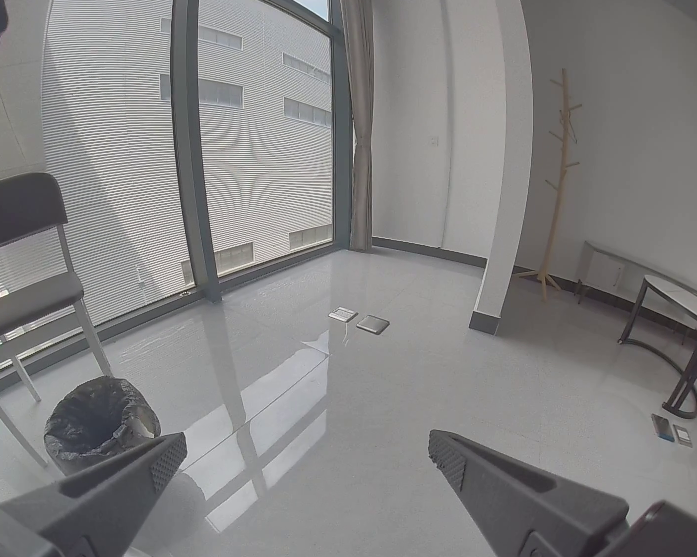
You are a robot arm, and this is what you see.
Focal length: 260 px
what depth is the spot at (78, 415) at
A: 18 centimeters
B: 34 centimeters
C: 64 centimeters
B
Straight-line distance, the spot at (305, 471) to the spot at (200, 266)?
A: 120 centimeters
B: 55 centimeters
A
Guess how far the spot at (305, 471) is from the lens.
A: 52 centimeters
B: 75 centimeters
A
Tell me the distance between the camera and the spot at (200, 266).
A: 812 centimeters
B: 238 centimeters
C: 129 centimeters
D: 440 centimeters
C
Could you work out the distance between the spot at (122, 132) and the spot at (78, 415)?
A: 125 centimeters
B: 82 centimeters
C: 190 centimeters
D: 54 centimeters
A
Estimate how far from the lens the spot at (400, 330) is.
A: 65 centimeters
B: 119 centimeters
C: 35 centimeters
B
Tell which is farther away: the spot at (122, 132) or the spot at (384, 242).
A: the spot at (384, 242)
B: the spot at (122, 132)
A
